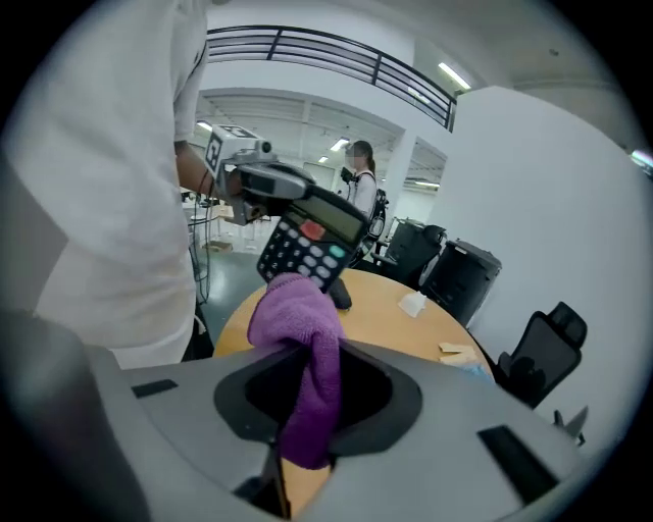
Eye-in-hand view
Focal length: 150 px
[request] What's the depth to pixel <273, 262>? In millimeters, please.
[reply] 208 millimeters
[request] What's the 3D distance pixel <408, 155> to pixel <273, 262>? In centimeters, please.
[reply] 258.2 centimeters
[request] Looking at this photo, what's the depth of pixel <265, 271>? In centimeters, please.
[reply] 21.4 centimeters
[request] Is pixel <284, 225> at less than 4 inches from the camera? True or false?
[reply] false
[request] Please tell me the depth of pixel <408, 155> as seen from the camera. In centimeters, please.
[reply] 178.0 centimeters
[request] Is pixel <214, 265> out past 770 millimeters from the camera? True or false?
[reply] true
